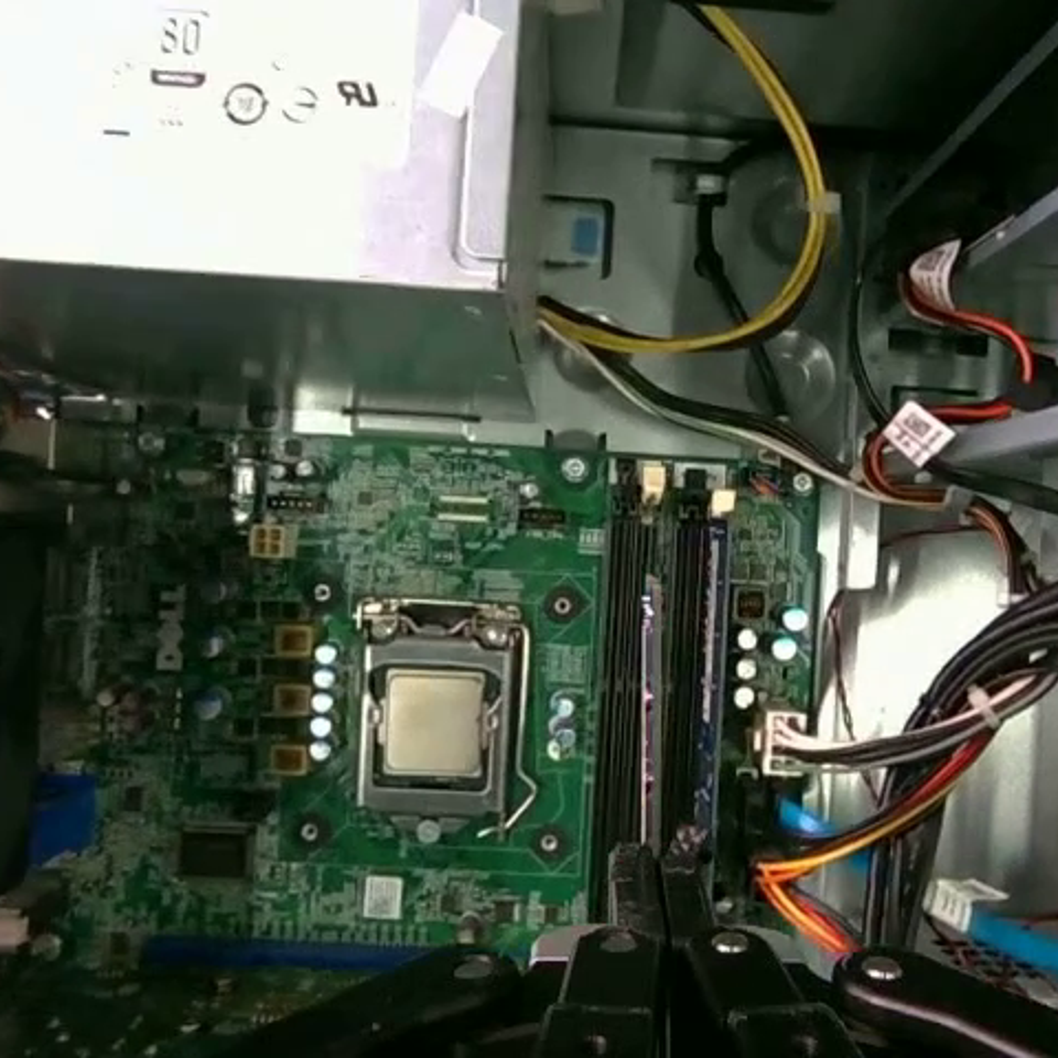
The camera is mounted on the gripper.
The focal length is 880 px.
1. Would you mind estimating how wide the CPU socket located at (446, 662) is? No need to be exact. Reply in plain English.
Maybe 5 centimeters.
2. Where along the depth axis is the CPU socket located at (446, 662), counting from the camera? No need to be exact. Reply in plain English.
Roughly 27 centimeters.
